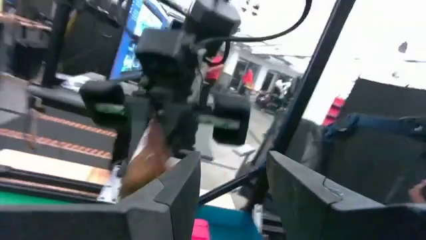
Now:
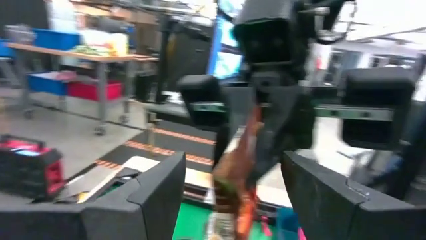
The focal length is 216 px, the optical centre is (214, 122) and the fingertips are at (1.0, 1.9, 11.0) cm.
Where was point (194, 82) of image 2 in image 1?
[97, 87]
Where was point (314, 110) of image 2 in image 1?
[197, 118]
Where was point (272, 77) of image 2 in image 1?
[166, 92]
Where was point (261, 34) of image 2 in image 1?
[159, 60]
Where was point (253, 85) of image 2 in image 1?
[151, 97]
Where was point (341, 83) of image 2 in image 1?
[213, 103]
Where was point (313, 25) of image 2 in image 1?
[196, 60]
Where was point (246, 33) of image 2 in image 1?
[146, 58]
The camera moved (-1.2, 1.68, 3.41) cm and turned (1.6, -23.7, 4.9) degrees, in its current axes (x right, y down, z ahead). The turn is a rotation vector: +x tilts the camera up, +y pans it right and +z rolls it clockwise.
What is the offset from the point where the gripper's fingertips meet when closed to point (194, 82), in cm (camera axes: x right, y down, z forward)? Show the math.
In image 1: (97, 87)
Lens distortion: small
Without the rotation = (97, 87) rotated by (-1.6, 23.7, -4.9) degrees = (194, 102)
Shift in y = 102 - 82 = 20 px
Pixels from centre = 102 - 122 = -20 px
Depth = (focal length × move down - pixels from centre × move ahead) / shift = (216 × 1.68 - (-20) × 3.41) / 20 = (362.88 - (-68.2)) / 20 = 431.08 / 20 = 21.6 cm
Right of the camera = (x - centre x) × depth / focal length = (194 - 214) × 21.6 / 216 = -2.0 cm
Down from the camera = (y - centre y) × depth / focal length = (82 - 122) × 21.6 / 216 = -4.0 cm
From the fingertips = (right, down, depth) - fingertips = (-2.0, -4.0, 21.6) - (1.0, 1.9, 11.0) = (-3.0, -5.9, 10.6) cm
Is that point where the fingertips would close? no
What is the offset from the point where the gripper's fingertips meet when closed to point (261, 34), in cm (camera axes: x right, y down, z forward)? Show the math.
In image 1: (159, 60)
Lens distortion: small
Without the rotation = (159, 60) rotated by (-1.6, 23.7, -4.9) degrees = (245, 69)
Shift in y = 69 - 34 = 35 px
Pixels from centre = 69 - 122 = -53 px
Depth = (focal length × move down - pixels from centre × move ahead) / shift = (216 × 1.68 - (-53) × 3.41) / 35 = (362.88 - (-180.73)) / 35 = 543.61 / 35 = 15.5 cm
Right of the camera = (x - centre x) × depth / focal length = (261 - 214) × 15.5 / 216 = 3.4 cm
Down from the camera = (y - centre y) × depth / focal length = (34 - 122) × 15.5 / 216 = -6.3 cm
From the fingertips = (right, down, depth) - fingertips = (3.4, -6.3, 15.5) - (1.0, 1.9, 11.0) = (2.4, -8.2, 4.5) cm
Is that point where the fingertips would close? no
